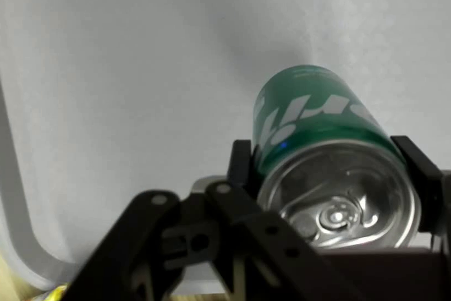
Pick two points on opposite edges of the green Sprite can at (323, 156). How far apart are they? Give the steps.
True size ~ 5.1 cm
Opposite edges: (254, 159), (400, 154)
Size in the image = sqrt((400 - 254)**2 + (159 - 154)**2) = 146 px
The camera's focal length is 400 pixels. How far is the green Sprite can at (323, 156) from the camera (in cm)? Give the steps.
Depth = focal length * true size / size in the image = 400 * 5.1 / 146 = 14.0 cm
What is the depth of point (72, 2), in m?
0.268
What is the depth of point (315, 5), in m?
0.270
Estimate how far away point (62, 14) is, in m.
0.270
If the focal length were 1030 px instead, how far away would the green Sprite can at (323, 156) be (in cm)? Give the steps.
Depth = focal length * true size / size in the image = 1030 * 5.1 / 146 = 36.0 cm
